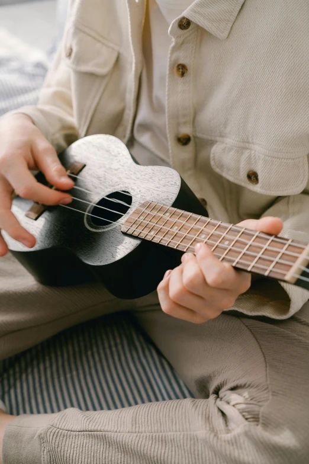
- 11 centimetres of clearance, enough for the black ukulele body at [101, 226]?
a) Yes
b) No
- b
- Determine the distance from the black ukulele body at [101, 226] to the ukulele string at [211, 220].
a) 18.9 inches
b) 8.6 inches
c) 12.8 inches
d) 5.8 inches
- d
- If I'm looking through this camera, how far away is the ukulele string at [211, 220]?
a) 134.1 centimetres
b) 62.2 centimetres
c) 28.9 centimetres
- b
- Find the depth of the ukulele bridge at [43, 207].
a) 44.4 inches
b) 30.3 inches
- b
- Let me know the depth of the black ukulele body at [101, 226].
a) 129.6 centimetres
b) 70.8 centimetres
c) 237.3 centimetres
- b
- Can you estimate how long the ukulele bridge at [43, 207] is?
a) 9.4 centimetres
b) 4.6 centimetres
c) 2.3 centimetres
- a
